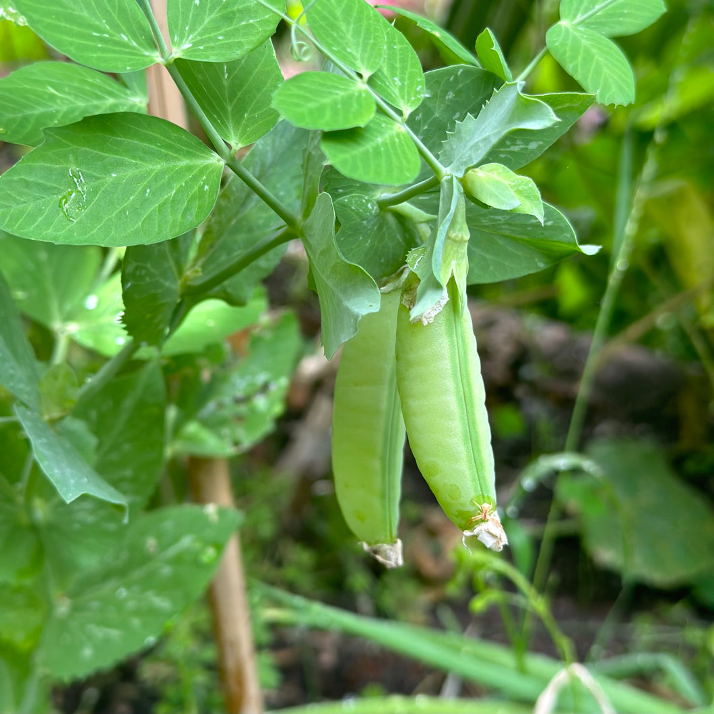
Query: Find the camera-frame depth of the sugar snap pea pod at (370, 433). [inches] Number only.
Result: 9.0
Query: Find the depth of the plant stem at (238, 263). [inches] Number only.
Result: 9.1
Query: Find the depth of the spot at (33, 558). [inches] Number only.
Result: 12.2
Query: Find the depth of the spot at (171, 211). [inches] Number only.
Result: 8.2
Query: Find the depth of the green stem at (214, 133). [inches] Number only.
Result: 8.4
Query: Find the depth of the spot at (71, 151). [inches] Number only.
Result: 8.0
